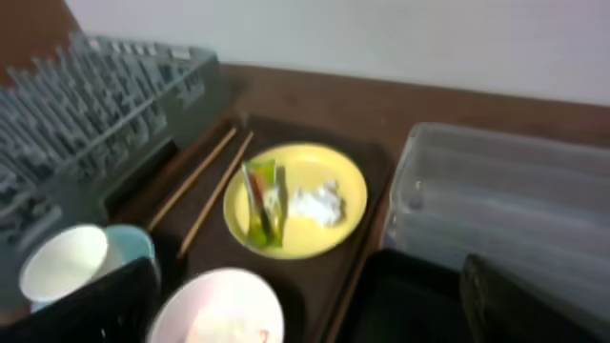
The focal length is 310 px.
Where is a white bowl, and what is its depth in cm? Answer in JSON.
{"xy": [227, 296], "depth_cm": 31.8}
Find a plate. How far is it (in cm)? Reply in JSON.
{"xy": [315, 165], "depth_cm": 45.5}
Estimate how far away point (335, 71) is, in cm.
64.3
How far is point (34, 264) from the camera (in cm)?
28.9
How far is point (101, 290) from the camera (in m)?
0.075
